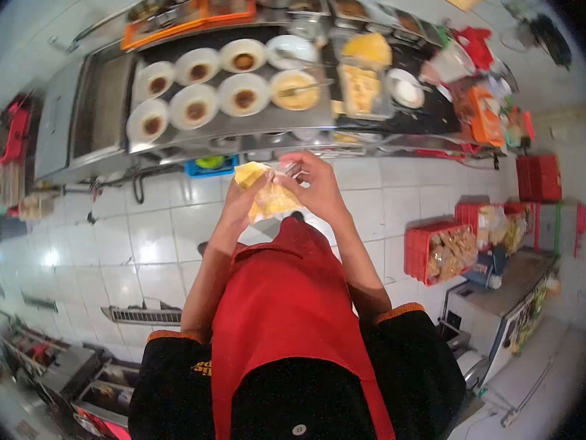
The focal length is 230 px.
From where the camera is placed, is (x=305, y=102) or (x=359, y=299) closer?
(x=359, y=299)

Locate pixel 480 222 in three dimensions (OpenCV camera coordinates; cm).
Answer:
(173.5, 1.9, 154.1)

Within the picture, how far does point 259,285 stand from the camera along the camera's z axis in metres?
0.40

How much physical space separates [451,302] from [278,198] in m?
2.40

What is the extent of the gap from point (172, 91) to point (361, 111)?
0.72m

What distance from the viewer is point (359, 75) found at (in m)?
0.69

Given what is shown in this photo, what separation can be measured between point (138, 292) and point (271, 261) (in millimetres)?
1592

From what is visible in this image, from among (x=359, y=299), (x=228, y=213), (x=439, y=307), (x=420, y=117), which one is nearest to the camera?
(x=228, y=213)

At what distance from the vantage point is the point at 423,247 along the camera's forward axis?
59.16 inches

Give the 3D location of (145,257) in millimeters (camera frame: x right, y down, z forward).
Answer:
(-1117, 286, 1432)

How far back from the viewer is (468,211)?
167.5 cm

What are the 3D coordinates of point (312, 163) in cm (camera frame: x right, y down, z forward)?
(3.4, -9.6, 37.5)

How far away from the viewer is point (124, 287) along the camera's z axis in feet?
4.59

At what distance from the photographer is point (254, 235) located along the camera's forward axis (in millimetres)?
1376

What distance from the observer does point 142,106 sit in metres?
0.58

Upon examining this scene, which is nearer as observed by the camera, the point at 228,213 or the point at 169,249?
the point at 228,213

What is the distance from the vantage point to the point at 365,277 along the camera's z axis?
0.41 metres

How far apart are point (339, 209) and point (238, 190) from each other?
185 mm

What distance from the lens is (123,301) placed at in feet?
4.56

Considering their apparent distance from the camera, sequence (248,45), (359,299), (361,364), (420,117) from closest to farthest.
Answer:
(361,364) → (359,299) → (248,45) → (420,117)

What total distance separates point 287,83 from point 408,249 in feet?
5.16

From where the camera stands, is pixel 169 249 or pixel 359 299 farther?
pixel 169 249

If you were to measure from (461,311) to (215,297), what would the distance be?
234.8cm
